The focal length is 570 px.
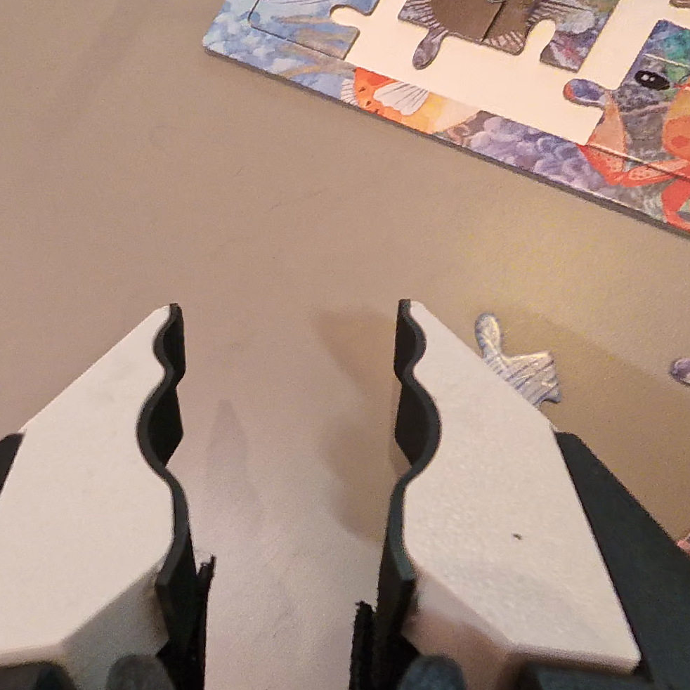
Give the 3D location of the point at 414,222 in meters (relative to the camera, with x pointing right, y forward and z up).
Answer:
(0.024, 0.204, 0.042)

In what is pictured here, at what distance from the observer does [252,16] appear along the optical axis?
23.5 centimetres

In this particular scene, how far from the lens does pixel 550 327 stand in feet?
0.615

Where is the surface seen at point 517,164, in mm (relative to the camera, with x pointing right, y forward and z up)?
(57, 200, 60)

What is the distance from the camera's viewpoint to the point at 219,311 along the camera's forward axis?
0.689 feet

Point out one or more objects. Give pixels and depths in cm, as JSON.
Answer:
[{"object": "puzzle tray", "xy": [259, 35], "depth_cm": 23.2}, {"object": "grey table", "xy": [55, 166], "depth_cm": 24.0}]

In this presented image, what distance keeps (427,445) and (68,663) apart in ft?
0.195

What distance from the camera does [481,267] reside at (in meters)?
0.196

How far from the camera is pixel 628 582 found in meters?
0.071

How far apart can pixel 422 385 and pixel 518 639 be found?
1.89 inches

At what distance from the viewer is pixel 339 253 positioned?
20.6 centimetres

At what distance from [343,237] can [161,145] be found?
9.0cm

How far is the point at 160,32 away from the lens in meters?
0.243

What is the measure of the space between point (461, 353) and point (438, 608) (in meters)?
0.057

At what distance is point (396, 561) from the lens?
72 mm
